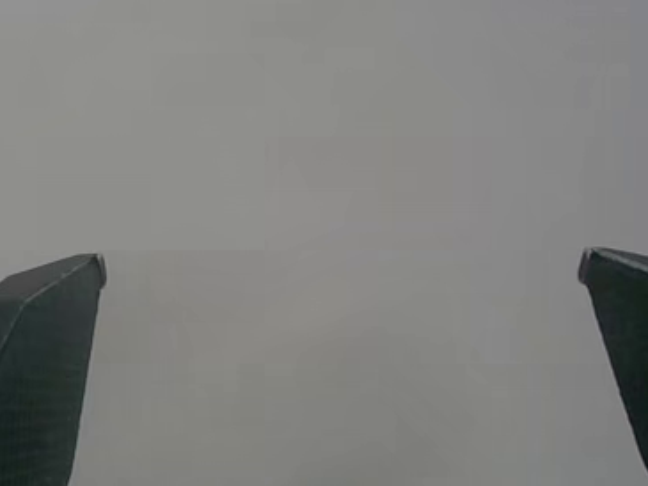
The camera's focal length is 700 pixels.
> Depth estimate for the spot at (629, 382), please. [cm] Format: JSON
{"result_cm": 9.4}
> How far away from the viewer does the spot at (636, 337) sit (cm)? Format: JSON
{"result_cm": 9.2}
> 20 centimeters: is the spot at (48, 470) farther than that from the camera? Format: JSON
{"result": false}
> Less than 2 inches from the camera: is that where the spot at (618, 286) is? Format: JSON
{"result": false}
